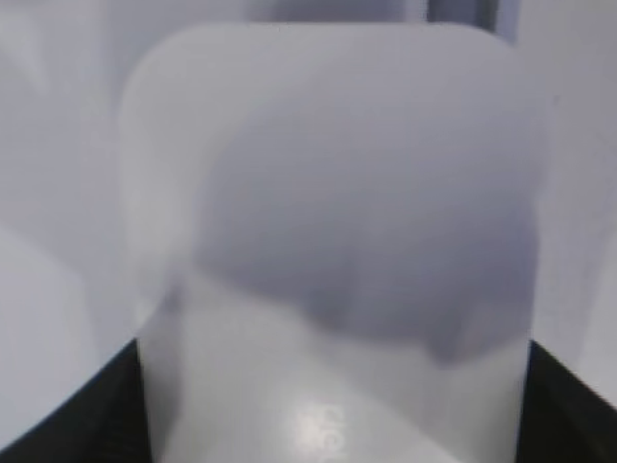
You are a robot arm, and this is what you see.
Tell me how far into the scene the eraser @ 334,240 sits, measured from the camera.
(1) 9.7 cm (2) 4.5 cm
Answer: 1
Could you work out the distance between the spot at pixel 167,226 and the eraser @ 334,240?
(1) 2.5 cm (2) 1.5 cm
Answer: 1
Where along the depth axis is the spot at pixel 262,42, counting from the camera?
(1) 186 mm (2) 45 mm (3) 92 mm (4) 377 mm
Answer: 3
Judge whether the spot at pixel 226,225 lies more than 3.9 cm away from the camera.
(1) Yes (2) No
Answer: 1
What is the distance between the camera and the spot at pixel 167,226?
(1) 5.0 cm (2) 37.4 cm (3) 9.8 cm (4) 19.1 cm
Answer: 3
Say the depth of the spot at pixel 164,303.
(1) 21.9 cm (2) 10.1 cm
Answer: 2
